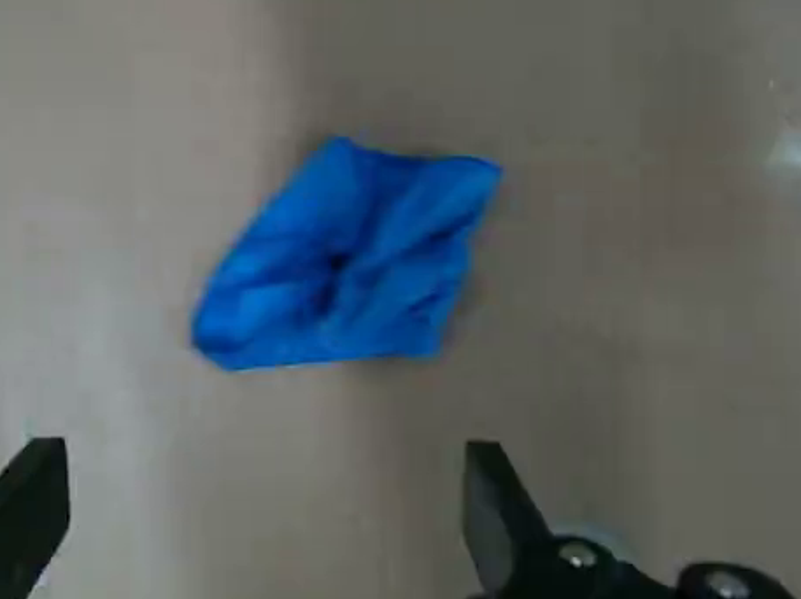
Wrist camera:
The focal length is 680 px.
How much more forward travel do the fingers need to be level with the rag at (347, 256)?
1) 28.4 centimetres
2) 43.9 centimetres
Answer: 1
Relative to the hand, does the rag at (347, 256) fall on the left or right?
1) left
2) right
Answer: 2
